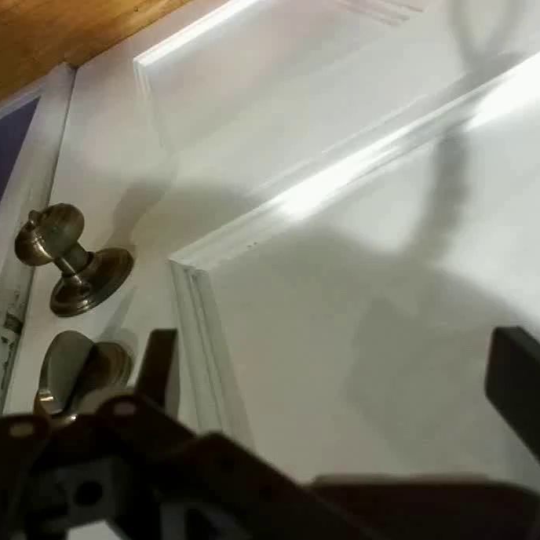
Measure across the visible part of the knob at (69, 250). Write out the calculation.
Real size: about 7.2 cm
Edges: (43, 209), (103, 301)
Size in pixels = sqrt((103 - 43)^2 + (301 - 209)^2) = 110 px
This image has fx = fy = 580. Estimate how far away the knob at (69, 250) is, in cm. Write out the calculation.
Depth = focal length * real size / size in pixels = 580 * 7.2 / 110 = 38.0 cm
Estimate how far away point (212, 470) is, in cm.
9.1
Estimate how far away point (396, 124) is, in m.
0.383
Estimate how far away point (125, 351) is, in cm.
32.3
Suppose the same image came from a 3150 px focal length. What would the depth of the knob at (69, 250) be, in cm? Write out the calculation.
Depth = focal length * real size / size in pixels = 3150 * 7.2 / 110 = 206.2 cm
